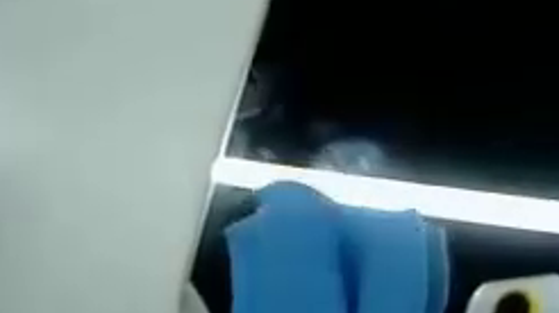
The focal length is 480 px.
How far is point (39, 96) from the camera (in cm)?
25.4
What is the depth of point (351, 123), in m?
0.154
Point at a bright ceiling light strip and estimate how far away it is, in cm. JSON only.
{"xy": [455, 205], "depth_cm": 13.2}
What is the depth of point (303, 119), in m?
0.162
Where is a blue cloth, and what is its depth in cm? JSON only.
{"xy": [339, 286], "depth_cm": 11.3}
